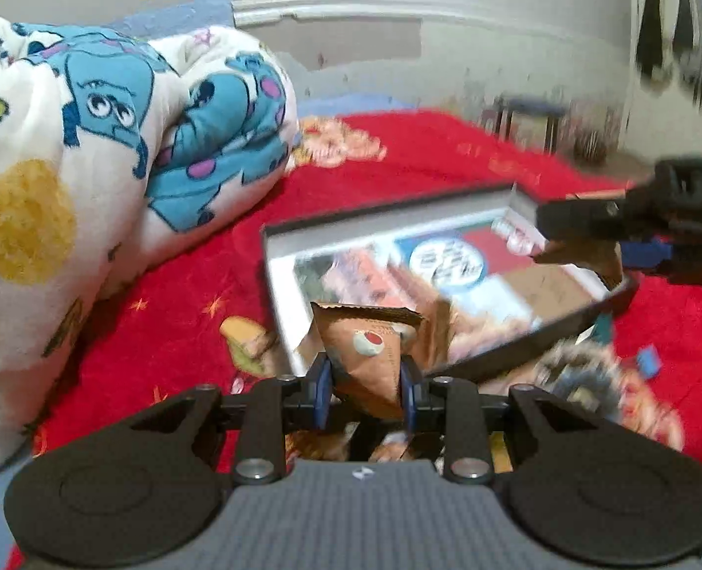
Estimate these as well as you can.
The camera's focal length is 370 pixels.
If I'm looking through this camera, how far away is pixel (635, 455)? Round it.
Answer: Its depth is about 5 centimeters.
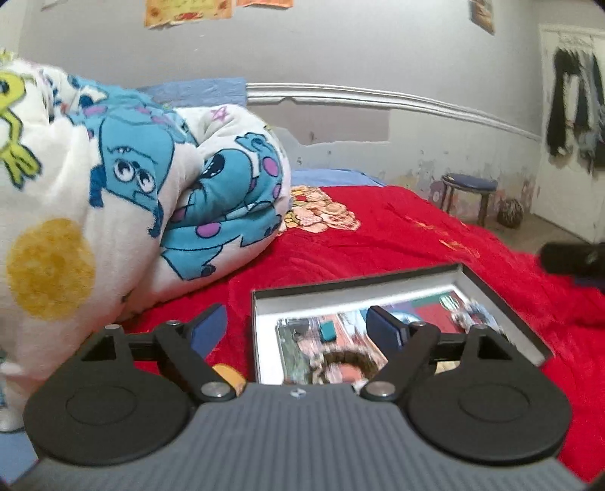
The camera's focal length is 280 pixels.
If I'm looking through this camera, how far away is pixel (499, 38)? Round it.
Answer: Its depth is about 131 centimeters.
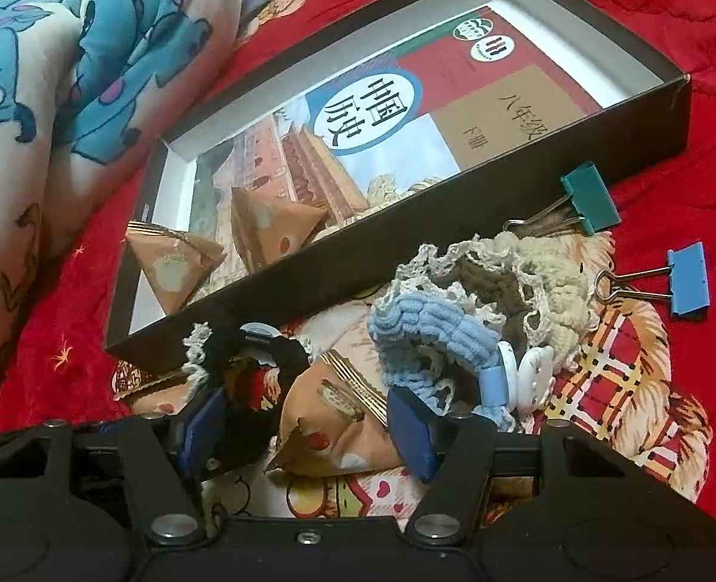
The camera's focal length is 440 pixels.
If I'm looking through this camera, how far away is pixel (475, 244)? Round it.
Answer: Its depth is about 16 centimeters.
